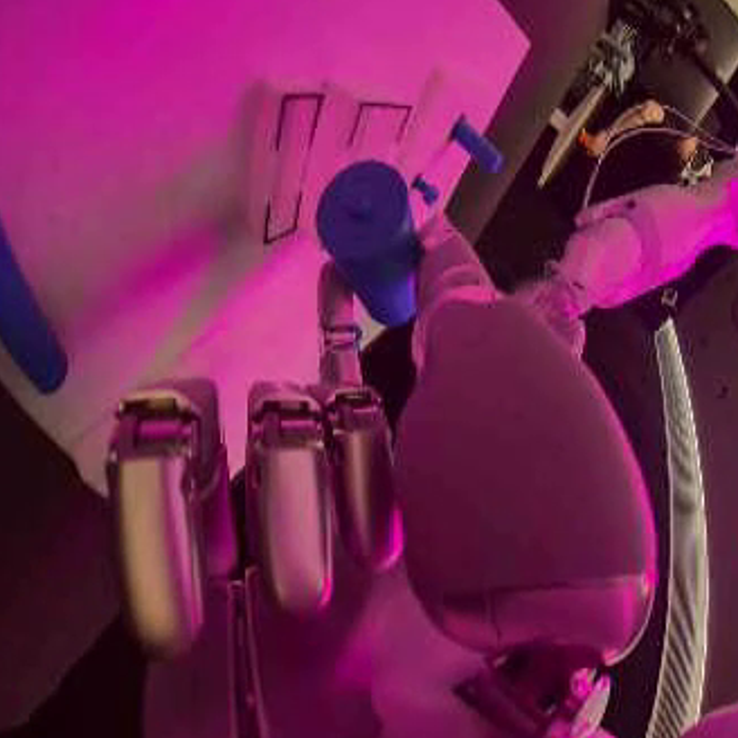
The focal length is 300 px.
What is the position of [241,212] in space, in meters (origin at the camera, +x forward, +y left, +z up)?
(0.119, 0.057, 0.054)

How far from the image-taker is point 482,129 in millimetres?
252

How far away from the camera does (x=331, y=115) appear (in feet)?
0.331

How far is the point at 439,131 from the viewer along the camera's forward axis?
0.617 feet

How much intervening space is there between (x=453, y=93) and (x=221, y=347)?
20.6cm

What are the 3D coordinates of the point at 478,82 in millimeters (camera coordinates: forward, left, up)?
(184, -83, 182)

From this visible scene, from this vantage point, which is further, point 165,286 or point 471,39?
point 471,39

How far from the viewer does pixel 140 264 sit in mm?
93

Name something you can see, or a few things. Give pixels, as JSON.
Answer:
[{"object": "board", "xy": [138, 84]}]

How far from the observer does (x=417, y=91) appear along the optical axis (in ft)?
0.481

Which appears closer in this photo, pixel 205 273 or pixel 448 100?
pixel 205 273

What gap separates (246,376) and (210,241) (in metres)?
0.115

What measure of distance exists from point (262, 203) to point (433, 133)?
0.138 meters

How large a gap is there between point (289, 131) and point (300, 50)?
1.02 inches

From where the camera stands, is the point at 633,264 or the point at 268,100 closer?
the point at 268,100

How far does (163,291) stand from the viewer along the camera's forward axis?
0.110m

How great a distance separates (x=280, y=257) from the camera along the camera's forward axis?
0.162 meters

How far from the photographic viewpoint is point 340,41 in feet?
0.304
